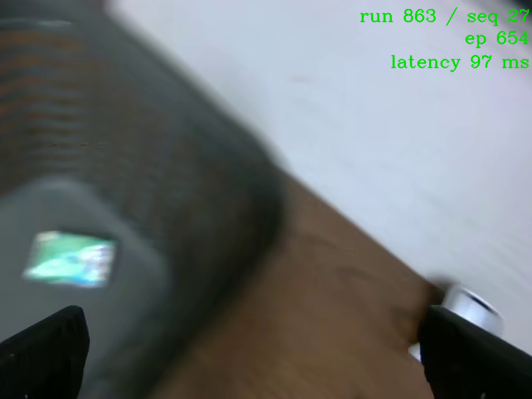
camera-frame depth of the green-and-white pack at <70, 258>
approx. 420 millimetres
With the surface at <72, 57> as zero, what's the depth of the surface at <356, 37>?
approx. 140 millimetres
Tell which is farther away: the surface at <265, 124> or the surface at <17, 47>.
the surface at <265, 124>
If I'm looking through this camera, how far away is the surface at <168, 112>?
approx. 316 millimetres
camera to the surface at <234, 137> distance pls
approx. 303 millimetres
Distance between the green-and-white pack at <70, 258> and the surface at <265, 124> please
approx. 367 millimetres
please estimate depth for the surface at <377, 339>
approx. 577 millimetres
